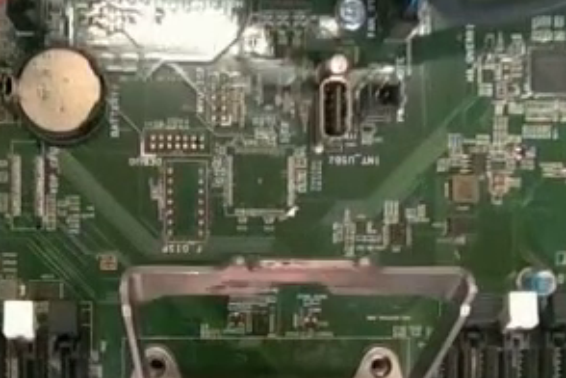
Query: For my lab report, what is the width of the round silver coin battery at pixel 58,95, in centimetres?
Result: 2.3 cm, roughly.
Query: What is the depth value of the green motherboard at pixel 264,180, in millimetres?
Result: About 191 mm.
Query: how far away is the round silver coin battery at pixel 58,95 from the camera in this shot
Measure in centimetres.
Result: I'd estimate 18.2 cm.
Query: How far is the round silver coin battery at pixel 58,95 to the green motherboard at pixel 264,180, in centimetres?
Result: I'd say 5.4 cm.
